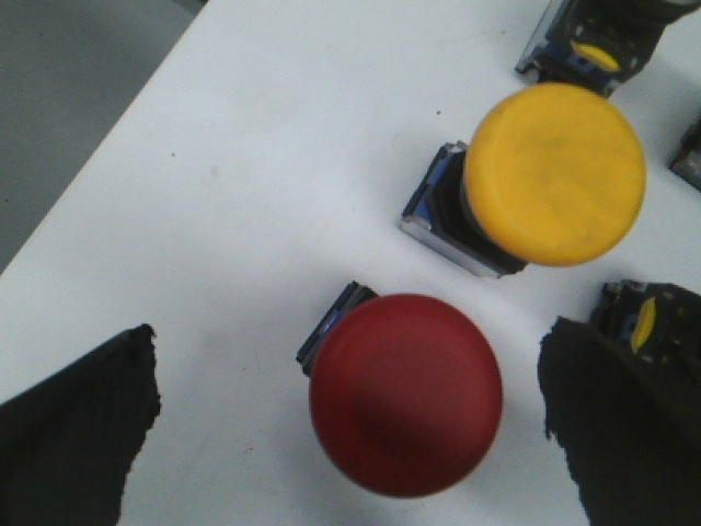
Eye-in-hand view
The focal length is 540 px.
Input: will need to grip the red button near <405, 392>, how wide is it
Output: 38 millimetres
Input: Tell me the distance from the viewpoint to the yellow button near <558, 174>.
Output: 111 millimetres
Input: the red button near <405, 392> or the white table near <253, 164> nearer to camera
Output: the red button
